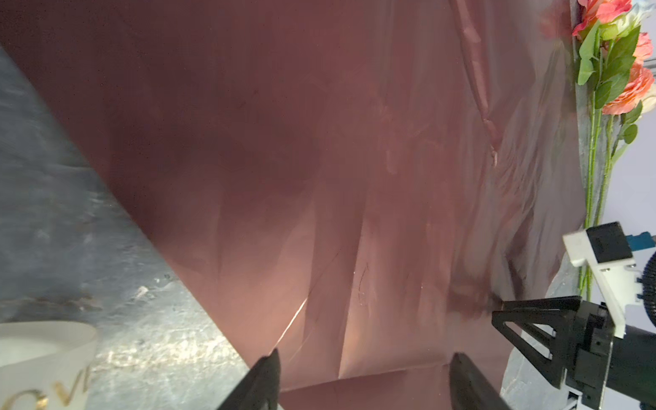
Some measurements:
- depth of pixel 441,207: 24.2 centimeters.
- depth of pixel 308,65: 16.6 centimeters.
- depth of pixel 205,180: 14.4 centimeters.
- depth of pixel 247,318: 16.1 centimeters.
